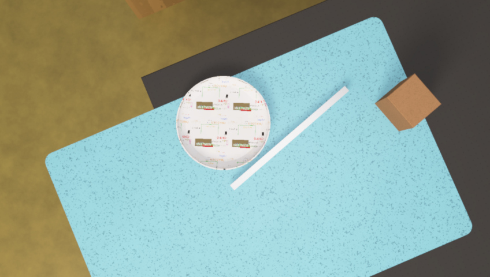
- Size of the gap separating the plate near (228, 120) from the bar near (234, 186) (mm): 9
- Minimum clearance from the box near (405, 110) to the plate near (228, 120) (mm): 193
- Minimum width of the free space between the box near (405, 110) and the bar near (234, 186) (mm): 53
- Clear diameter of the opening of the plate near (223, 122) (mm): 165
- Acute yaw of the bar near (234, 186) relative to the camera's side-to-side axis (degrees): 41
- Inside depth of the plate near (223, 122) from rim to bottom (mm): 15
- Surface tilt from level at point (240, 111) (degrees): 0
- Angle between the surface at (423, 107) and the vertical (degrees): 90
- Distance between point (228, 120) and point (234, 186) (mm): 120
